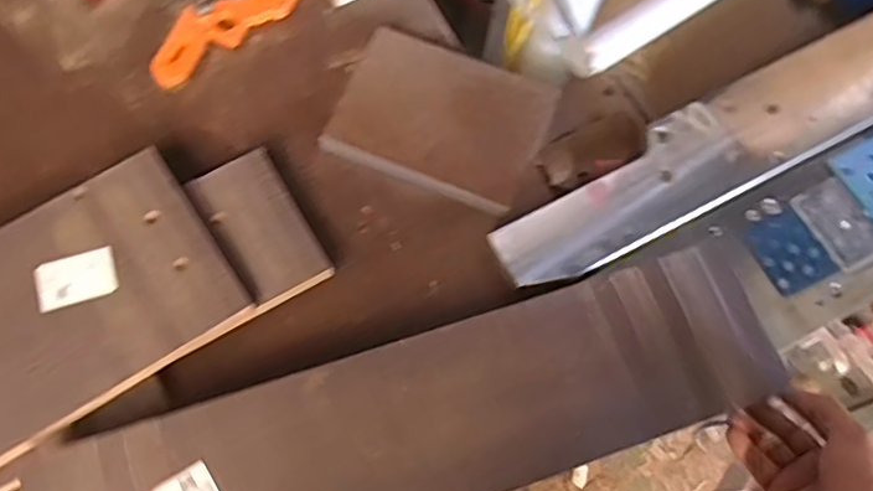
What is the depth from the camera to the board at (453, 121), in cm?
67.3
